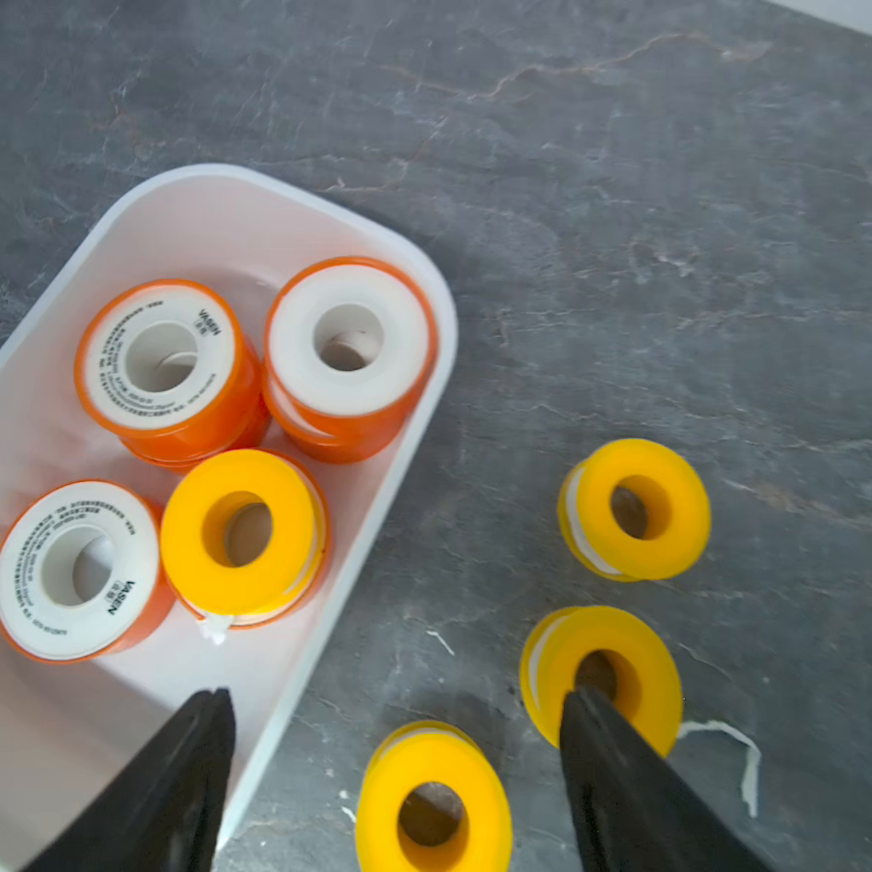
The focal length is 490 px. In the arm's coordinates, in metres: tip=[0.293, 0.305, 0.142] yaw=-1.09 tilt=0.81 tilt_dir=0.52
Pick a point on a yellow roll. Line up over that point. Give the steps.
Yellow roll: pixel (426, 752)
Where the gripper would land: (409, 662)
Offset right in the picture ≈ 0.007 m
Offset up in the picture ≈ -0.027 m
Picture right, in the arm's axes = (cos(yaw), sin(yaw)) = (cos(-1.09), sin(-1.09)) = (0.462, -0.887)
Picture up, in the arm's axes = (-sin(yaw), cos(yaw)) = (0.887, 0.462)
Move = offset right × picture right + offset up × picture up = 0.007 × (0.462, -0.887) + (-0.027) × (0.887, 0.462) = (-0.021, -0.019) m
Target = tip + move = (0.293, 0.305) + (-0.021, -0.019) = (0.272, 0.286) m
Distance to move = √((-0.021)² + (-0.019)²) = 0.028 m
Lined up already (within 0.02 m)? 0.028 ≥ 0.02, so no
